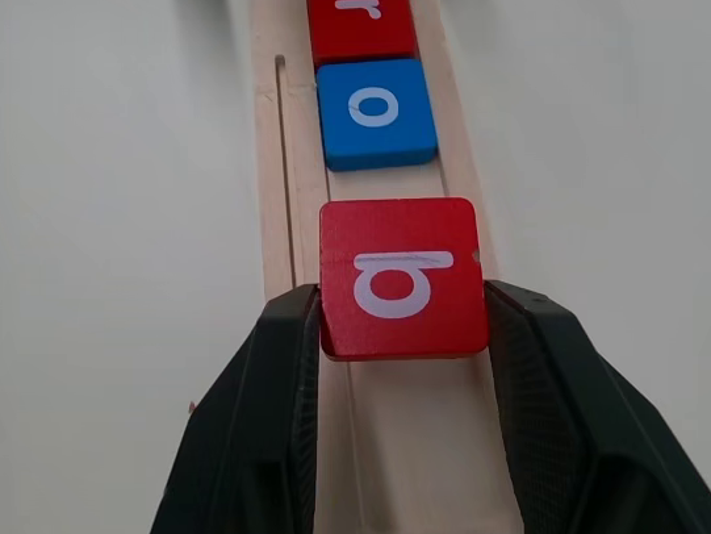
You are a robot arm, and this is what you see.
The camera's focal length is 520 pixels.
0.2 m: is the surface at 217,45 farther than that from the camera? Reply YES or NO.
NO
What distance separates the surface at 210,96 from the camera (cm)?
approximately 14.4 cm
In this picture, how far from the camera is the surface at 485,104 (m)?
approximately 0.147 m
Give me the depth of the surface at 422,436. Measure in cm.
approximately 11.5 cm
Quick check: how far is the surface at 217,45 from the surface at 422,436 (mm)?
approximately 121 mm
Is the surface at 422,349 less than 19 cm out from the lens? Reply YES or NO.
YES
